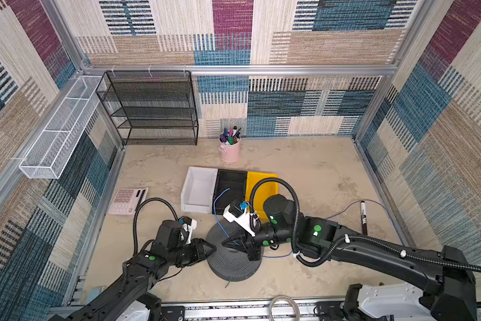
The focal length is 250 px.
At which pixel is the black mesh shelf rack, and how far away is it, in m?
(148, 107), 1.128 m
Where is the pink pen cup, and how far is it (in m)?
(231, 153), 1.104 m
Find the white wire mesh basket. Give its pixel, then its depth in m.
(47, 158), 0.712 m
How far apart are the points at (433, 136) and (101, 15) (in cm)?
116.6
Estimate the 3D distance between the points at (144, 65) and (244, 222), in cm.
73.2
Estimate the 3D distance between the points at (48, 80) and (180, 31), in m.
0.458
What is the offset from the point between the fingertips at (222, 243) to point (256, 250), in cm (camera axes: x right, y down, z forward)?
8.5, -0.5, -6.5
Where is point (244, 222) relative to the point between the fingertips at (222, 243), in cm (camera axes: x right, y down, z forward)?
5.6, -7.3, -6.9
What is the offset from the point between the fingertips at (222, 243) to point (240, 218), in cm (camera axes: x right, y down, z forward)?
4.5, -8.4, -7.1
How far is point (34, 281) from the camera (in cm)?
70.9
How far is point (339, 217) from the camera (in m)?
0.958
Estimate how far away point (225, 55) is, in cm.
95.1
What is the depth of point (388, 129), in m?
1.048
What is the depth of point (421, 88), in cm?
86.5
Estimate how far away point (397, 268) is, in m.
0.455
